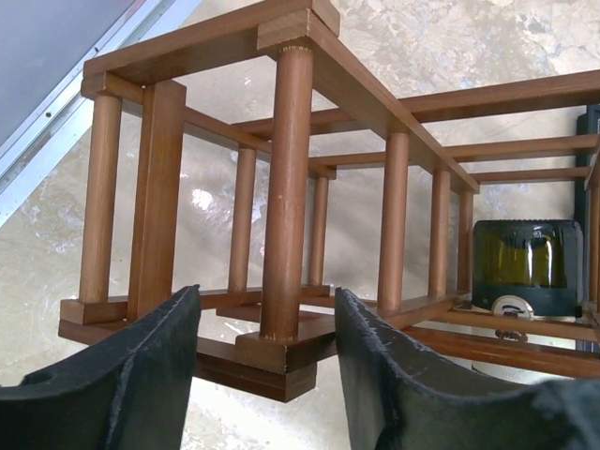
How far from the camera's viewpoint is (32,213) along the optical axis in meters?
0.32

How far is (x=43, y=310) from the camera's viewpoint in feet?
1.05

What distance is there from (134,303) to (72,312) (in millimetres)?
28

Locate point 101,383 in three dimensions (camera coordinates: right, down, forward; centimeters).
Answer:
(-3.4, 2.7, 6.8)

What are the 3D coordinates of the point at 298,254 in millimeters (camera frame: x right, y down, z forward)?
(-1, 10, 137)

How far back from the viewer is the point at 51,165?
1.103 feet

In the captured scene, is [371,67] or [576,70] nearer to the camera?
[371,67]

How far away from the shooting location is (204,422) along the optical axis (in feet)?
1.13

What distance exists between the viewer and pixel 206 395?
346 mm

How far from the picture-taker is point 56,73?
346mm

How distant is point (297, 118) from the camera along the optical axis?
13.5 centimetres

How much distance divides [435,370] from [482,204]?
0.38 meters

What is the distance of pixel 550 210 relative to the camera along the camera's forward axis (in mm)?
438

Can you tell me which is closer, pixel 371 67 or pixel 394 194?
pixel 394 194

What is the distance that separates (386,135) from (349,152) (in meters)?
0.17

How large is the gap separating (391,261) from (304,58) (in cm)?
11.9

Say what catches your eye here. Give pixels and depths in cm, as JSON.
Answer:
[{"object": "rack", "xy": [290, 187], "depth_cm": 13.4}]

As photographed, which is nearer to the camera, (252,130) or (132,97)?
(132,97)
